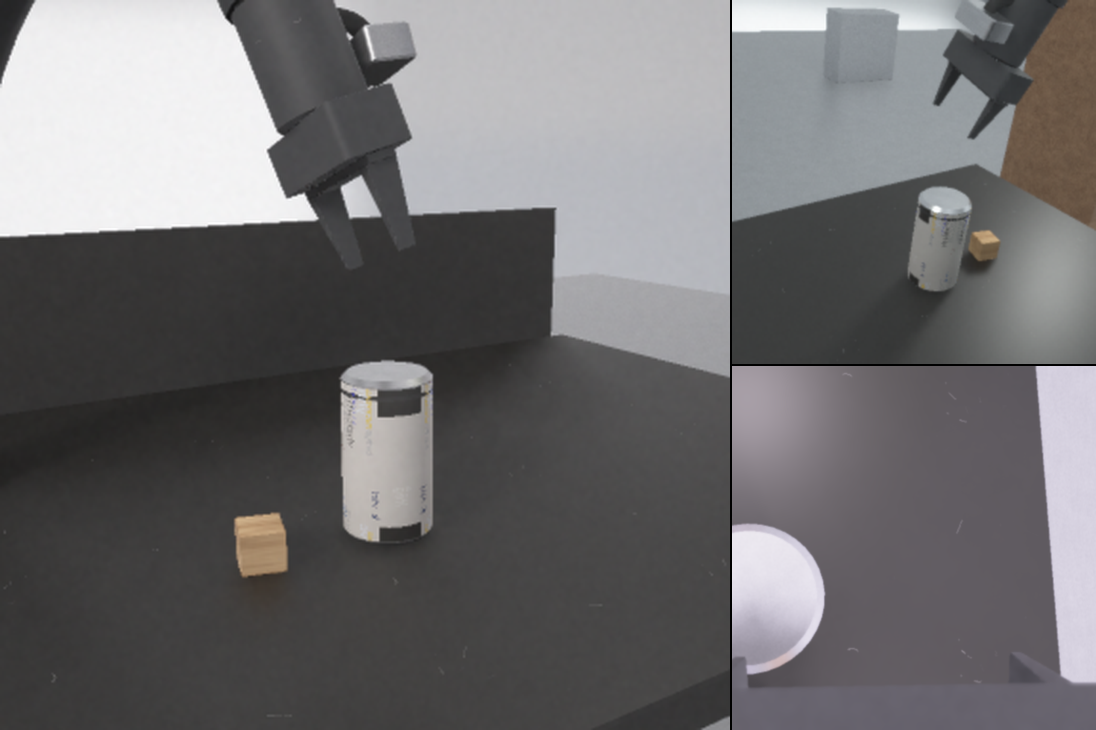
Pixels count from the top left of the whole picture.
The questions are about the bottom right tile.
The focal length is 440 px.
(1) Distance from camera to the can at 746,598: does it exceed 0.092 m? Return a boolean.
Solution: True
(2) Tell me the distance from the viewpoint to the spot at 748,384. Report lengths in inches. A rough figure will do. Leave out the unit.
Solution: 12
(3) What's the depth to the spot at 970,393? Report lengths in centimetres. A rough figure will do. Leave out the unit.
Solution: 38
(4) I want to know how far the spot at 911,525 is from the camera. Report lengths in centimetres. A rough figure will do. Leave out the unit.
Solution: 35
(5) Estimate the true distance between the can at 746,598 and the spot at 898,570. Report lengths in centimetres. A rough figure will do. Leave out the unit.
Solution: 17
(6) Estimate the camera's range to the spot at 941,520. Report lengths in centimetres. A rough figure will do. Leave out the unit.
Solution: 36
